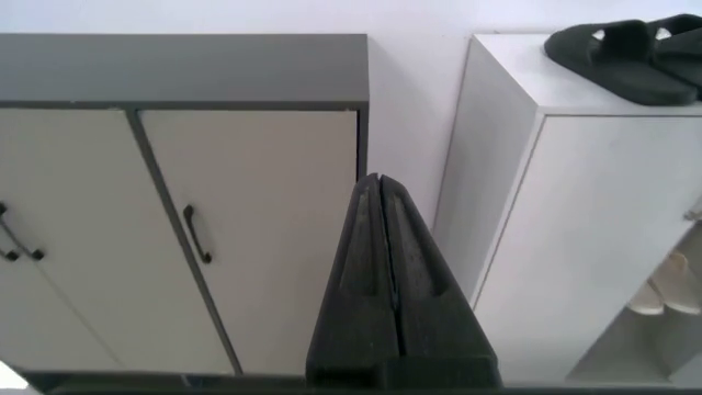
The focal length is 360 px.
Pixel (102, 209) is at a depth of 46.7 cm.
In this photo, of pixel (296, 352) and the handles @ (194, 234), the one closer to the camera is the handles @ (194, 234).
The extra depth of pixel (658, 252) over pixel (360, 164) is 7.4 cm.
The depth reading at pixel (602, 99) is 36.1 cm.
